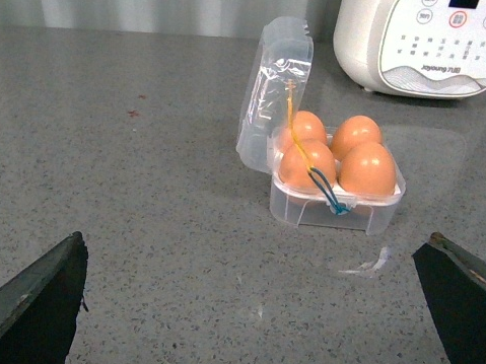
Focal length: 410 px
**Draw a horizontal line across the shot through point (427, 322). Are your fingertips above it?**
yes

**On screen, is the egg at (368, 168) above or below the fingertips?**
above

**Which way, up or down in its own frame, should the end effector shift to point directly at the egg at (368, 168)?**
down

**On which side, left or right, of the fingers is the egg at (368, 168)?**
right

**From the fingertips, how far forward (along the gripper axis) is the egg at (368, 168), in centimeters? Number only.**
17.3

